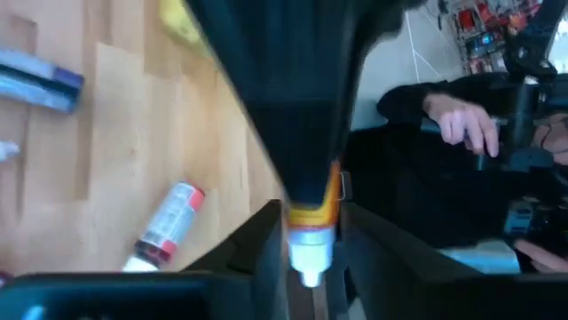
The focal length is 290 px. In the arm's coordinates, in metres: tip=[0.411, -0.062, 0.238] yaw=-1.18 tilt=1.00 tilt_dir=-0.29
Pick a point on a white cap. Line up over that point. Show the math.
White cap: pixel (309, 253)
Going straight down, the gripper lands at: (133, 246)
Error right in the picture ≈ -0.004 m
Error up in the picture ≈ -0.015 m
Picture right, in the arm's axes = (cos(yaw), sin(yaw)) = (cos(-1.18), sin(-1.18)) = (0.381, -0.925)
Picture up, in the arm's axes = (-sin(yaw), cos(yaw)) = (0.925, 0.381)
Move = error right × picture right + error up × picture up = -0.004 × (0.381, -0.925) + (-0.015) × (0.925, 0.381) = (-0.015, -0.002) m
Target = tip + move = (0.411, -0.062) + (-0.015, -0.002) = (0.396, -0.064) m
Length of the move = √((-0.015)² + (-0.002)²) = 0.015 m
Lined up before moving (within 0.02 m)? 0.015 < 0.02, so yes
